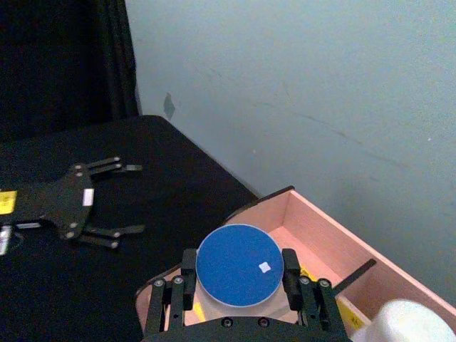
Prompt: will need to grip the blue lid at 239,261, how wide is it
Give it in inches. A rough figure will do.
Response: About 2 in.

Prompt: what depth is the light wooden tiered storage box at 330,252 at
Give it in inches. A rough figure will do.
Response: About 11 in.

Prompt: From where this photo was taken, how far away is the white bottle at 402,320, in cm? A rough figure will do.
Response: About 14 cm.

